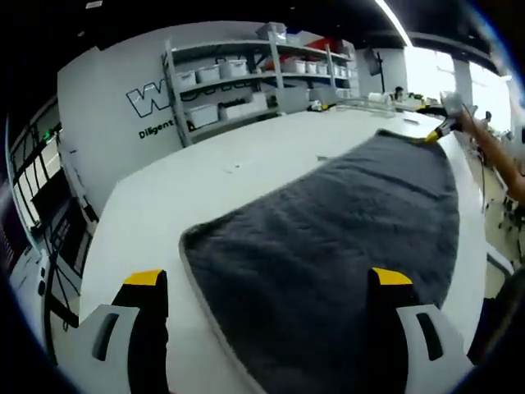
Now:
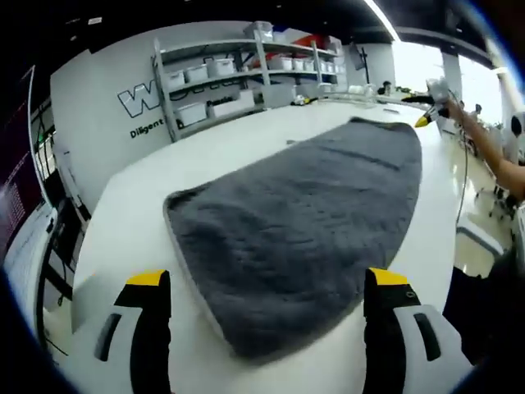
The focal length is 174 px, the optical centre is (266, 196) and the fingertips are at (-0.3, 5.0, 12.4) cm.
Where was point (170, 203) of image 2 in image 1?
[188, 241]
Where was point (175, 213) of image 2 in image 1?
[195, 254]
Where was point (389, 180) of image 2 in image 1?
[429, 212]
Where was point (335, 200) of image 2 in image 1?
[378, 239]
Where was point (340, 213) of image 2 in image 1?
[384, 256]
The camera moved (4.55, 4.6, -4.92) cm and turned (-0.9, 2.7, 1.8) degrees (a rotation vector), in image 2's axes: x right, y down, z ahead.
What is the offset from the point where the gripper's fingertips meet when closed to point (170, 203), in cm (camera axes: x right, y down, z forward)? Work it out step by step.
Same point in image 1: (188, 241)
Lens distortion: significant, but it mostly cancels in the depth
Without the rotation = (188, 241) rotated by (0.9, -2.7, -1.8) degrees = (180, 242)
Shift in y = 242 - 203 = 39 px
Pixels from centre = 242 - 196 = 46 px
Depth = (focal length * move down - pixels from centre * move ahead) / shift = (174 * 4.6 - 46 * (-4.92)) / 39 = (800.4 - (-226.32)) / 39 = 1026.72 / 39 = 26.3 cm
Right of the camera: about -16.3 cm
Down from the camera: about 1.3 cm
From the fingertips = (right, down, depth) - fingertips = (-16.3, 1.3, 26.3) - (-0.3, 5.0, 12.4) = (-16.0, -3.7, 13.9) cm
Would closing now pinch that exact spot? no
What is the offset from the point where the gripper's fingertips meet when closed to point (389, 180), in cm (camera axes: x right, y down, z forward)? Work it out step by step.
Same point in image 1: (429, 212)
Lens distortion: too large to triangulate
Depth: about 23.9 cm
Right of the camera: about 20.6 cm
Down from the camera: about -2.6 cm
From the fingertips = (right, down, depth) - fingertips = (20.6, -2.6, 23.9) - (-0.3, 5.0, 12.4) = (20.9, -7.6, 11.5) cm
Would closing now pinch that exact spot? no
